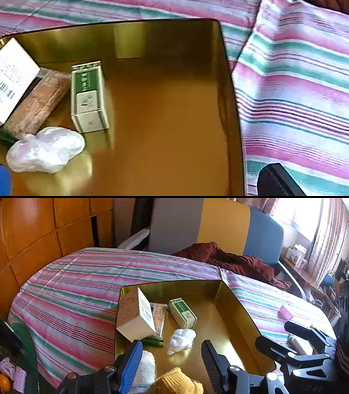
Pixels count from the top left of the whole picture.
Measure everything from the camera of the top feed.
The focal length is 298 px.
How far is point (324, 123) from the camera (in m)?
0.248
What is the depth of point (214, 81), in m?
0.309
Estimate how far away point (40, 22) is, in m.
0.464
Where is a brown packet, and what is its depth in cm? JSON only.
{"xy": [39, 101], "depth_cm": 30.5}
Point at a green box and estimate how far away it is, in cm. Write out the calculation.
Pixel: (89, 96)
Edge pixels: (71, 99), (105, 96)
Size in pixels = sqrt((105 - 71)**2 + (99 - 96)**2) = 34 px
Actual size ~ 3.3 cm
Depth = focal length * actual size / size in pixels = 298 * 3.3 / 34 = 28.9 cm
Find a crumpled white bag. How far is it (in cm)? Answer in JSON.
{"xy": [45, 150], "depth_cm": 23.3}
